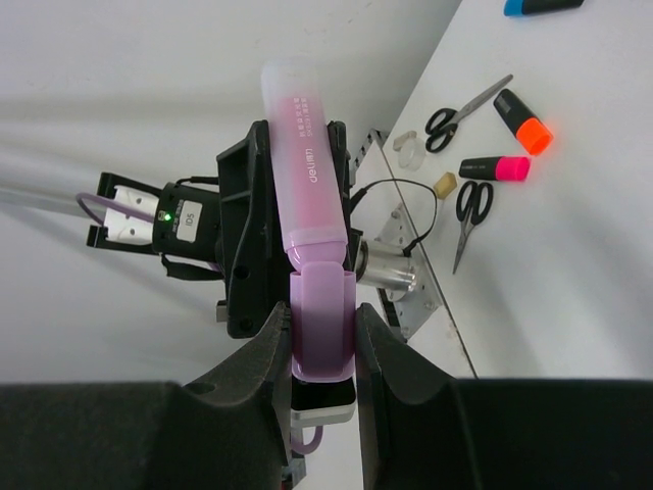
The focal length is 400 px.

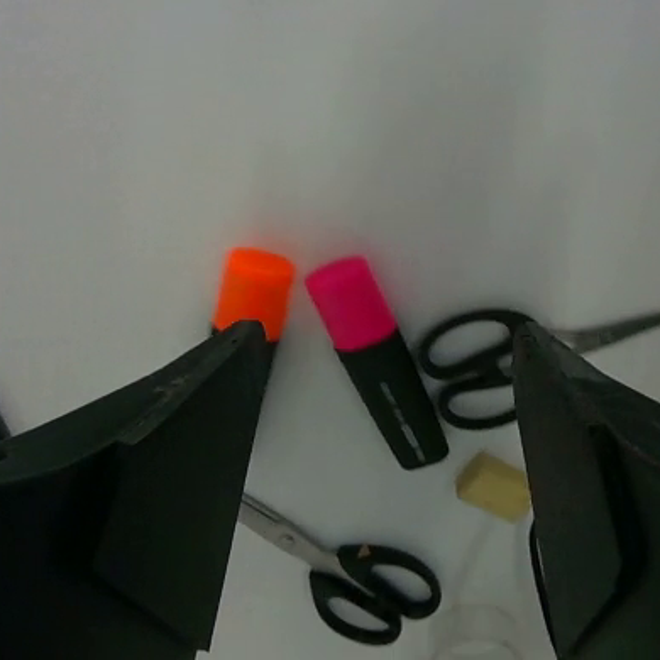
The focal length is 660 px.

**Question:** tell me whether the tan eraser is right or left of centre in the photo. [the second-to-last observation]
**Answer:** right

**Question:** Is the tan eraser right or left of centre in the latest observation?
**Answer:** right

